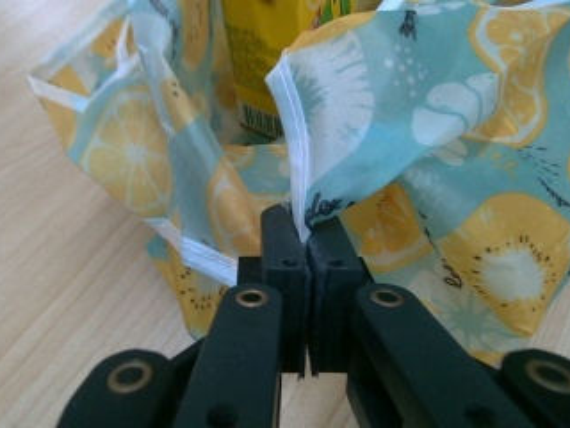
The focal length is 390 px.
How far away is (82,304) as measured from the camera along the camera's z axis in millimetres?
185

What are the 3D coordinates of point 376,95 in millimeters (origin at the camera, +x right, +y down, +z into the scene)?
(23, -30, 99)

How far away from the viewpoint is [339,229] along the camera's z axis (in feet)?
0.319

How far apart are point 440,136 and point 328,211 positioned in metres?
0.038

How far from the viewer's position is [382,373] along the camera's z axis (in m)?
0.063

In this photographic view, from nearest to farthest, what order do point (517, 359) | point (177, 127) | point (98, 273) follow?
point (517, 359) < point (177, 127) < point (98, 273)

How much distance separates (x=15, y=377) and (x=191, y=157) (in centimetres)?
13.8

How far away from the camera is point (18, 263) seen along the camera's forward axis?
0.197 meters

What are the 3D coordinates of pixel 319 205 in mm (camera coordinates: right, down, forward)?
(9, -2, 99)

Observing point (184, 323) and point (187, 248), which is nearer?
point (187, 248)

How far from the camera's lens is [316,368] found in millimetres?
84

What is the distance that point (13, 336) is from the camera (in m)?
0.178

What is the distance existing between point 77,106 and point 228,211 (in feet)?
0.245

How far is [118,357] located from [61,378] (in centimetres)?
14.3

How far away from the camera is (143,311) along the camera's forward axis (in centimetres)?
18.4

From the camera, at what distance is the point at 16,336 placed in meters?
0.178

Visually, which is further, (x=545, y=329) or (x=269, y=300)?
(x=545, y=329)

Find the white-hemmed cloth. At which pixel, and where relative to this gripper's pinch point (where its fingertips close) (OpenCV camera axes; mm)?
(296, 191), offset (2, -13, -16)
